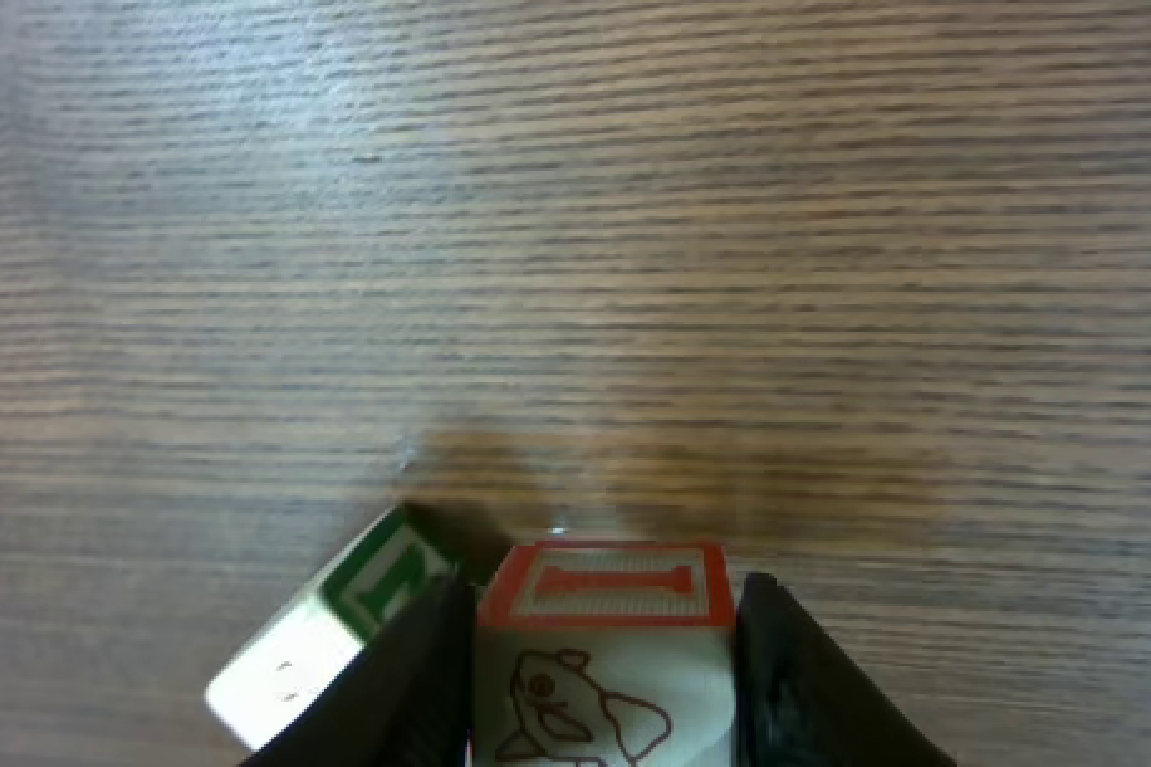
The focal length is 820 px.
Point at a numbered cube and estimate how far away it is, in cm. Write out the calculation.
Position in the image: (601, 614)
Edge pixels: (476, 655), (730, 655)
Apparent span = 730 − 476 = 254 px
Actual span ≈ 2.7 cm
Distance from the camera = focal length × actual span ÷ apparent span = 820 × 2.7 ÷ 254 = 8.7 cm
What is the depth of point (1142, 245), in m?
0.11
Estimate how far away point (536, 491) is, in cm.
13.9
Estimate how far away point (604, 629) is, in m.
0.09
